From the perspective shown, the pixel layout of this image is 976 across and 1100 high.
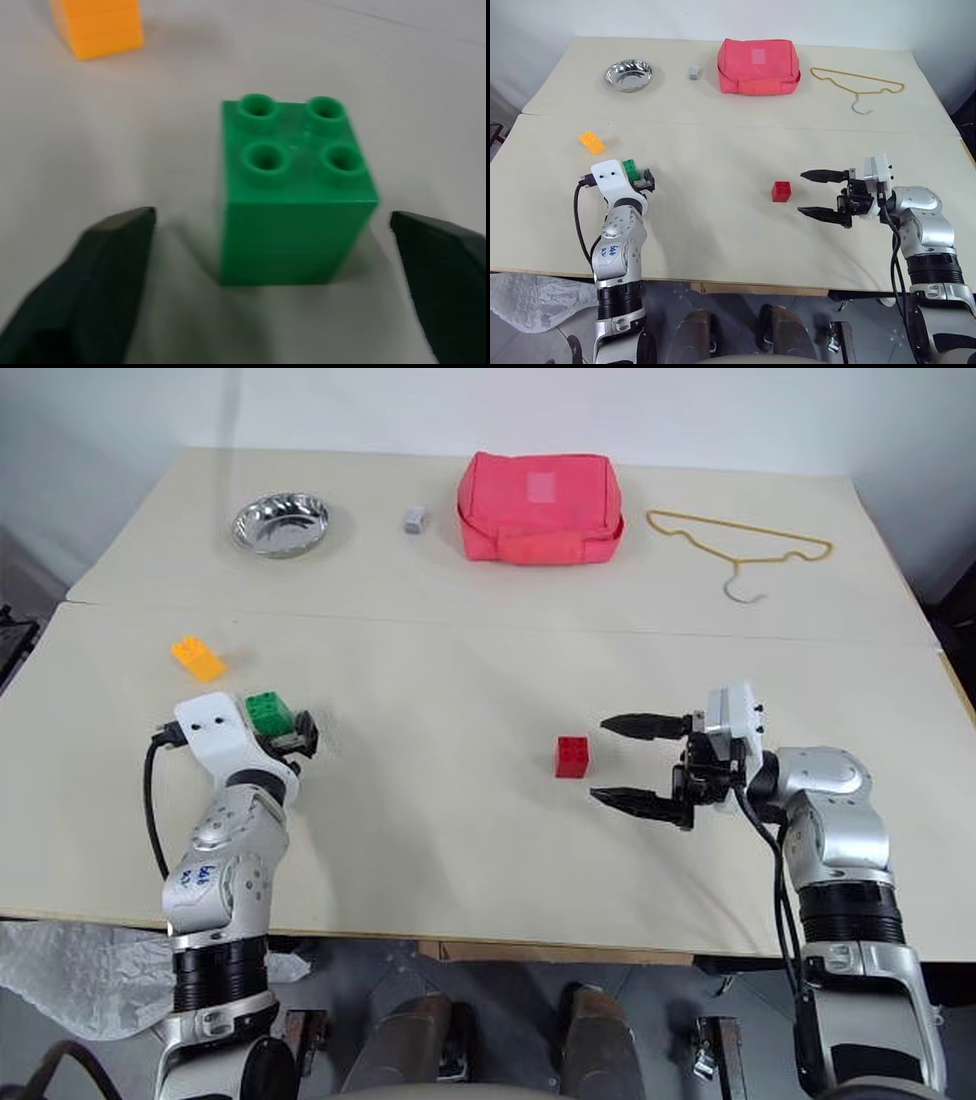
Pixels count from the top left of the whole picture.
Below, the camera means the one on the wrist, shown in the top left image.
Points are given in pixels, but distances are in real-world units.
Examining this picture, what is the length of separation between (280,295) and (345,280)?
1.9 centimetres

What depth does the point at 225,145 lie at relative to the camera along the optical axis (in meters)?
0.09

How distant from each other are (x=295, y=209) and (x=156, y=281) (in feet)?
0.14

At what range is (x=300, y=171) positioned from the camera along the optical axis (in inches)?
3.19

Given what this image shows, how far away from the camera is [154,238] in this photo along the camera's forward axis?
0.337 feet

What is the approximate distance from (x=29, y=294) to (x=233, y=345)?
0.153ft

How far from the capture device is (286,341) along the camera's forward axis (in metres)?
0.09

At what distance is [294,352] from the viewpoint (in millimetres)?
86

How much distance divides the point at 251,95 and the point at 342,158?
0.090 feet

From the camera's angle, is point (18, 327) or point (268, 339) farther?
point (268, 339)

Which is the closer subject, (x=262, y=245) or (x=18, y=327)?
(x=18, y=327)

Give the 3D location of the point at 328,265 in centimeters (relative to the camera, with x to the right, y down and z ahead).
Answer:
(2.2, 2.1, 9.0)

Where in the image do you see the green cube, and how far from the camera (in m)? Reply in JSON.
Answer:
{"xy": [294, 182], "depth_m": 0.079}

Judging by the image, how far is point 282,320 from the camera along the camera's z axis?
9.1 cm

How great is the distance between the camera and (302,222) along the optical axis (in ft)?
0.26

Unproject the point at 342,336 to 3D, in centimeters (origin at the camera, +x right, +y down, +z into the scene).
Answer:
(2.5, 3.9, 8.8)

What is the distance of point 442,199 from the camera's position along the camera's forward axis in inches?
4.56

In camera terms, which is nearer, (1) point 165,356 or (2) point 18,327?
(2) point 18,327
